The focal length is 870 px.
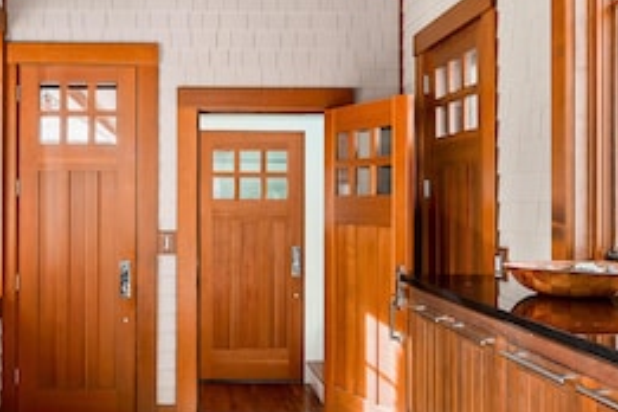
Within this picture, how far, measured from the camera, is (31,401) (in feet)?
18.2

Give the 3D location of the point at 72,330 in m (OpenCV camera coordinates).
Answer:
(-1.56, 0.82, 5.61)

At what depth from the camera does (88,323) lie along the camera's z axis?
5615 mm

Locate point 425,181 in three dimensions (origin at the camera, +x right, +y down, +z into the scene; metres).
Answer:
(0.70, -0.15, 5.44)

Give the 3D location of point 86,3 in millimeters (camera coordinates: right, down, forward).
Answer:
(-1467, -1331, 5640)

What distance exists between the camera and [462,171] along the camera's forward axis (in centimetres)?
482

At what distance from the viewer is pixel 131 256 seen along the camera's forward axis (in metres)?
5.63

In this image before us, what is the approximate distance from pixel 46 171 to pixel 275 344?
2497mm

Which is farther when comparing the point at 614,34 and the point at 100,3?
the point at 100,3

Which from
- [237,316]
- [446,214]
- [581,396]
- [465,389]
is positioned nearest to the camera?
[581,396]

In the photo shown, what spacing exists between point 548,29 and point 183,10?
2.77 meters

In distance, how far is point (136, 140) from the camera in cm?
565

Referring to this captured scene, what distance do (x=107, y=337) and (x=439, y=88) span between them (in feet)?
8.64

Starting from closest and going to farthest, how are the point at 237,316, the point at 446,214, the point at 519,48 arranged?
the point at 519,48, the point at 446,214, the point at 237,316

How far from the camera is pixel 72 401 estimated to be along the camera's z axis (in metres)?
5.58

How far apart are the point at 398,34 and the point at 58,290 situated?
2840 mm

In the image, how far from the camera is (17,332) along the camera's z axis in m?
5.54

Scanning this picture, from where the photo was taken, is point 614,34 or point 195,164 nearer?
point 614,34

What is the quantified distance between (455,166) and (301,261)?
7.90 feet

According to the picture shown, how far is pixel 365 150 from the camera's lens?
5350 millimetres

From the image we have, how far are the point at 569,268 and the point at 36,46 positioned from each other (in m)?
3.96

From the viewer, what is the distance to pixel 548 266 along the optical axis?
2.91 m

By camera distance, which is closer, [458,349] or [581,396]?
[581,396]
